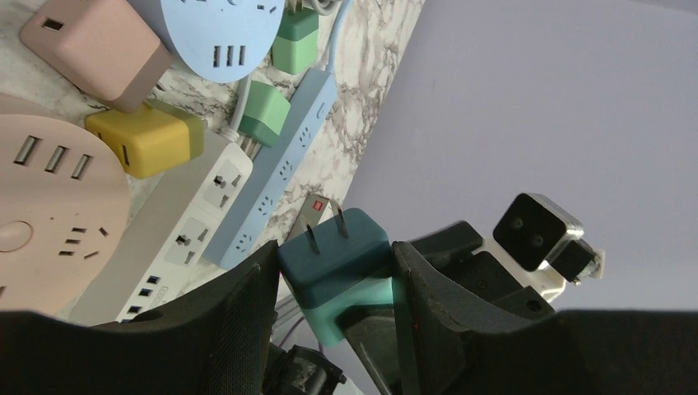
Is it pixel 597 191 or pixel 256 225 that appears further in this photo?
pixel 597 191

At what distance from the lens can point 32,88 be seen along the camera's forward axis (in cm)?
15.9

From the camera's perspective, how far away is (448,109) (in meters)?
0.737

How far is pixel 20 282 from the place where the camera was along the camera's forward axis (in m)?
0.160

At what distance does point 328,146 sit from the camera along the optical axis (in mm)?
534

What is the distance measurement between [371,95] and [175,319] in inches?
23.84

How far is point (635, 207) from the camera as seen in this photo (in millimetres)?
646

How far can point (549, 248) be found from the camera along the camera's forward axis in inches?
8.80

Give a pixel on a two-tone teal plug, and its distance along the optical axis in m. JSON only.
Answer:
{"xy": [329, 263], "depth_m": 0.128}

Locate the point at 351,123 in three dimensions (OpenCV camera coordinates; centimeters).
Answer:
(-0.2, -12.8, 58.6)

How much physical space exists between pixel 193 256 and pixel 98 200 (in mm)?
103

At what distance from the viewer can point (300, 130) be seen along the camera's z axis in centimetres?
36.0

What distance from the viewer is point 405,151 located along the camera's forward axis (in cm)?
75.7

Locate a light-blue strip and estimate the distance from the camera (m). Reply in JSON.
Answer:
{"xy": [280, 164], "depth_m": 0.352}

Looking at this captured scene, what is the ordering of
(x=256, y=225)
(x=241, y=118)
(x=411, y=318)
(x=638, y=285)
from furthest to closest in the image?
(x=638, y=285) → (x=256, y=225) → (x=241, y=118) → (x=411, y=318)

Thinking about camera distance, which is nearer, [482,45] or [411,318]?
[411,318]

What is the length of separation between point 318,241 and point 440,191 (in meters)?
0.633

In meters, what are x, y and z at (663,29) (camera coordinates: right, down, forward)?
(0.567, -0.315, 0.644)

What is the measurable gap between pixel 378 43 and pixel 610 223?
0.535 m
